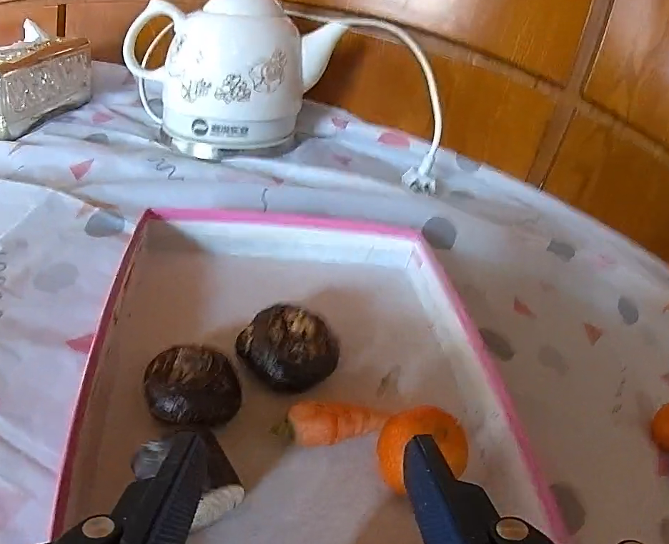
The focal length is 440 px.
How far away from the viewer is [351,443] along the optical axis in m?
0.186

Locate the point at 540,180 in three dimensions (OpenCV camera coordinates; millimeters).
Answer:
(252, -117, 489)

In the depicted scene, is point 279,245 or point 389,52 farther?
point 389,52

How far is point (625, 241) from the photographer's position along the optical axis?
18.45 inches

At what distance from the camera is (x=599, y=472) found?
0.672ft

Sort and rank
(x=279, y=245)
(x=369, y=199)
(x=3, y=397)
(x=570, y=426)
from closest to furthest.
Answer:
(x=3, y=397) < (x=570, y=426) < (x=279, y=245) < (x=369, y=199)

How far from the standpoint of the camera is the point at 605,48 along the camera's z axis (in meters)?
0.382

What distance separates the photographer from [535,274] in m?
0.363

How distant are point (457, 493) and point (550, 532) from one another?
0.101m

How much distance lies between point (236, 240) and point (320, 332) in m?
0.104

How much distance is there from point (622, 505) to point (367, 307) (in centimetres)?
20.1

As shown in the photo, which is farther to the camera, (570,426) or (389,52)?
(389,52)

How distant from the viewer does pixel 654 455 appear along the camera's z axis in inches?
8.97

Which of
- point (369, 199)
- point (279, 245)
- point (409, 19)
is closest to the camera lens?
point (279, 245)

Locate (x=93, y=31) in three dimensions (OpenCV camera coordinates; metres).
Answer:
(-0.367, -0.398, 0.546)

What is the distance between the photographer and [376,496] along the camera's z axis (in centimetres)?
16.6

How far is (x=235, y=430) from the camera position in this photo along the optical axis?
0.177 meters

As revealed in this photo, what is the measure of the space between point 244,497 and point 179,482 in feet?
0.265

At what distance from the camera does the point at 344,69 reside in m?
0.494

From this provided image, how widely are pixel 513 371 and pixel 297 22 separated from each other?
1.505 ft

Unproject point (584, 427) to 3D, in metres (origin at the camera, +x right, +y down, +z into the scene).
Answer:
(0.160, 0.092, 0.233)

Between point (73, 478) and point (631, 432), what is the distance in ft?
1.071

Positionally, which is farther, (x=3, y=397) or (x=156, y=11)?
(x=156, y=11)
